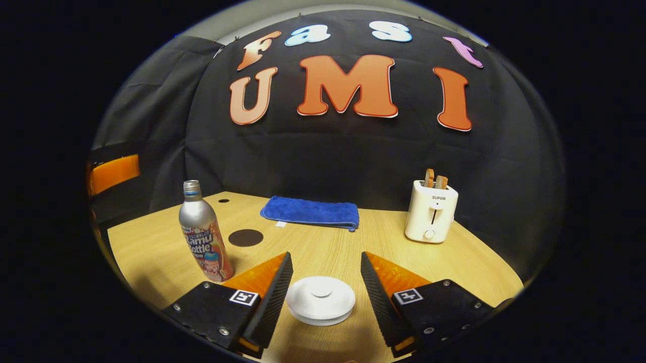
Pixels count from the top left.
closer one? the surface at (282, 121) / the surface at (404, 154) Answer: the surface at (404, 154)
please estimate depth for the surface at (239, 280) Answer: 86 millimetres
Does the surface at (319, 135) fall at a range of less than 300 millimetres from the camera? Answer: no
From the camera, how far is the surface at (357, 195)? Answer: 595 millimetres
What's the distance from my viewpoint to the surface at (304, 202)? Answer: 597 millimetres
Give me the depth of the surface at (305, 107). Answer: 536 millimetres
Tell me the distance between the surface at (319, 135) and the surface at (239, 280). Answer: 554 millimetres
